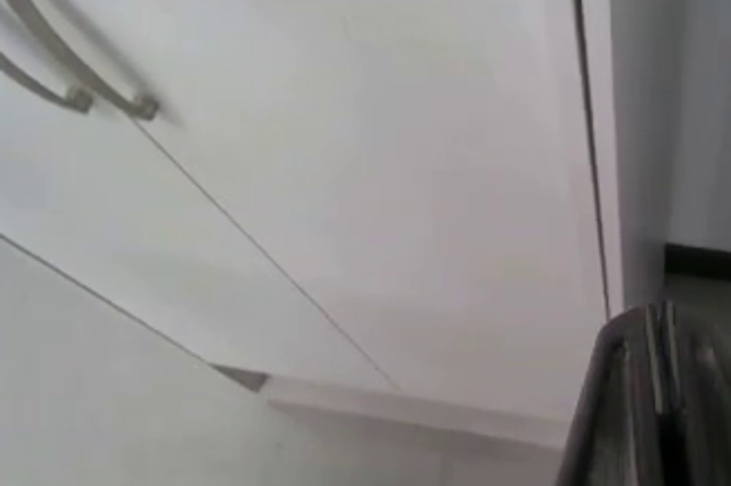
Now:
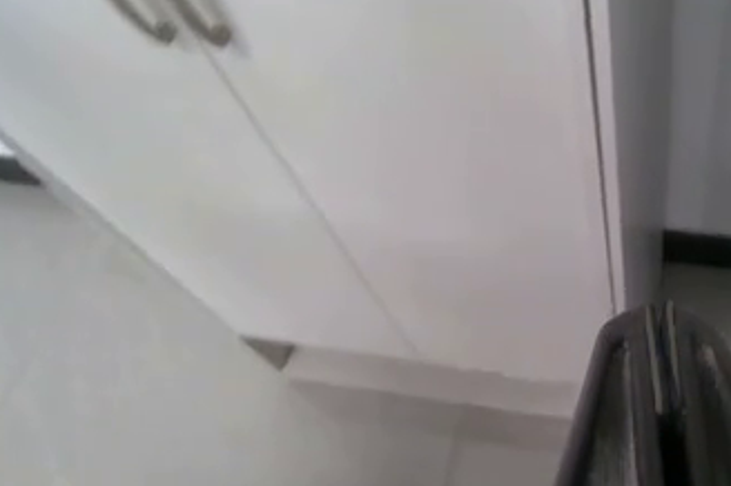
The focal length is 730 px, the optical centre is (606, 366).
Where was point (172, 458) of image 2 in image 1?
[144, 484]
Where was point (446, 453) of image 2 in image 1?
[433, 484]
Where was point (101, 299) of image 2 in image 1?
[65, 310]
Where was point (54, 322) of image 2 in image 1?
[15, 333]
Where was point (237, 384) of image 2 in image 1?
[211, 406]
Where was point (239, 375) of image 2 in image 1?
[213, 396]
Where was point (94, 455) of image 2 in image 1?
[62, 480]
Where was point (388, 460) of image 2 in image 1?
out of view
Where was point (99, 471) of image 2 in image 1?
out of view
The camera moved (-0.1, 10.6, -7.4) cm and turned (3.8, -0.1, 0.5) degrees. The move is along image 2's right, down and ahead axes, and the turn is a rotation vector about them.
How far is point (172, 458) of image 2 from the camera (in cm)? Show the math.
In image 1: (144, 484)
Lens distortion: small
With the camera's turn undone = (144, 484) rotated by (-3.8, 0.1, -0.5) degrees = (141, 538)
Disparity in y = 538 − 458 = 80 px
Pixels from centre = 538 − 366 = 172 px
Depth = (focal length × move down − pixels from centre × move ahead) / disparity = (730 × 10.6 − 172 × (-7.4)) / 80 = (7738 − (-1272.8)) / 80 = 9010.8 / 80 = 112.6 cm
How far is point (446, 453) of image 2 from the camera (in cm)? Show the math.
In image 1: (433, 484)
Lens distortion: small
With the camera's turn undone = (433, 484) rotated by (-3.8, 0.1, -0.5) degrees = (433, 536)
Disparity in y = 536 − 453 = 83 px
Pixels from centre = 536 − 366 = 170 px
Depth = (focal length × move down − pixels from centre × move ahead) / disparity = (730 × 10.6 − 170 × (-7.4)) / 83 = (7738 − (-1258)) / 83 = 8996 / 83 = 108.4 cm
